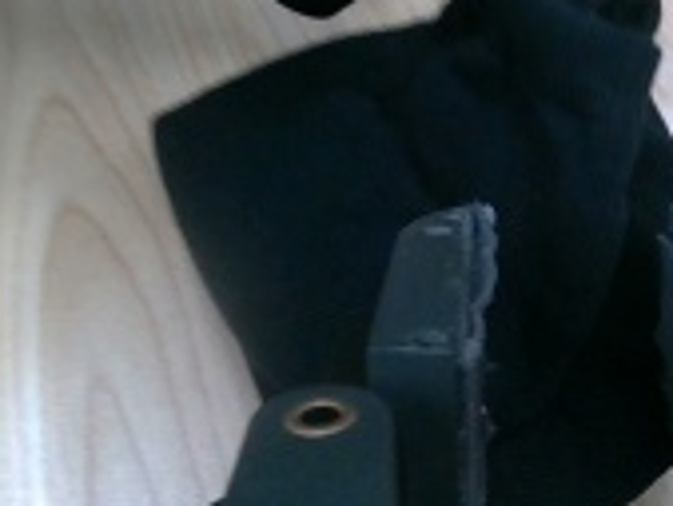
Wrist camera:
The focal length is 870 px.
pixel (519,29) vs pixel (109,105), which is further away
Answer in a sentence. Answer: Pixel (109,105) sits farther back.
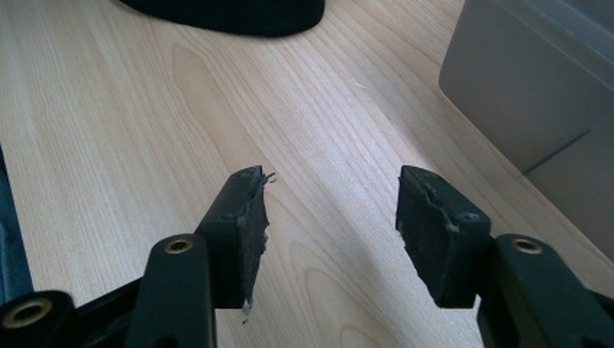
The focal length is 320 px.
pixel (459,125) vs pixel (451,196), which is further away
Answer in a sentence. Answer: Pixel (459,125) sits farther back.
